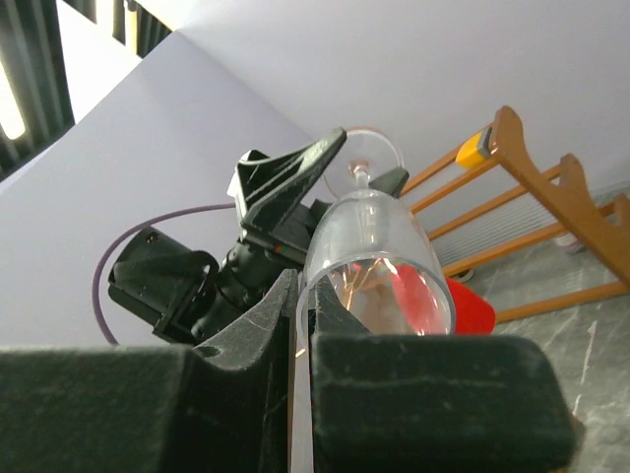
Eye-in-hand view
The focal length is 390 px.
Along the camera's viewing axis, pixel column 325, row 64 is 32.9 inches out.
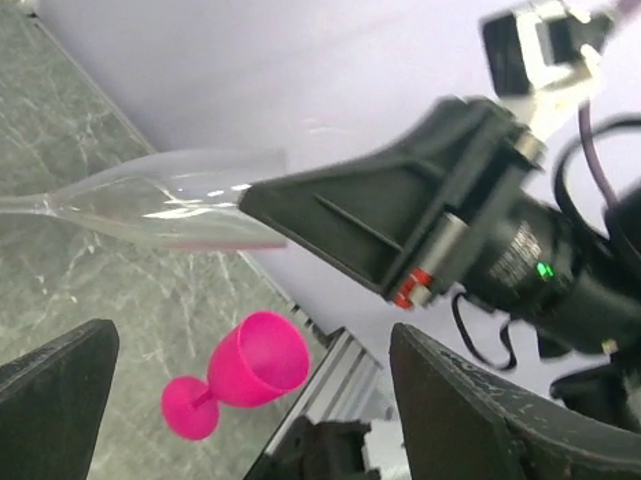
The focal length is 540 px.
Along the camera's viewing axis, pixel column 206, row 50 is 29.4 inches out.
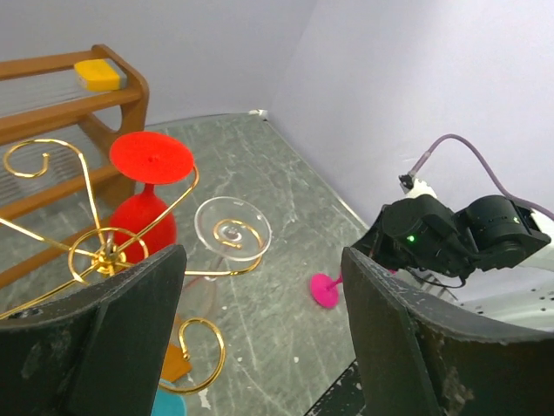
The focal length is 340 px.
Along the camera's viewing axis, pixel column 172, row 189 is 29.7 inches out.
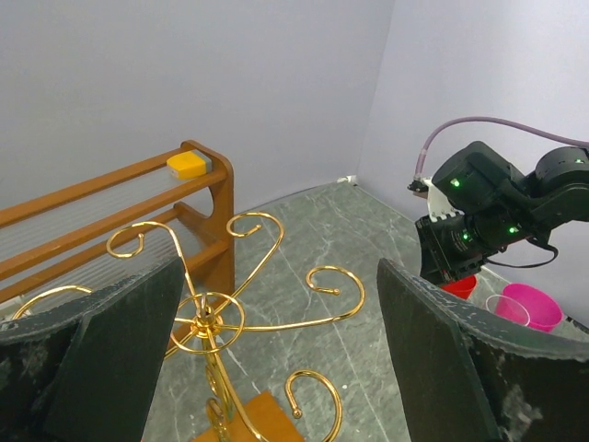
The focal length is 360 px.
Along the camera's viewing axis, pixel column 307, row 426 is 20.7 inches out.
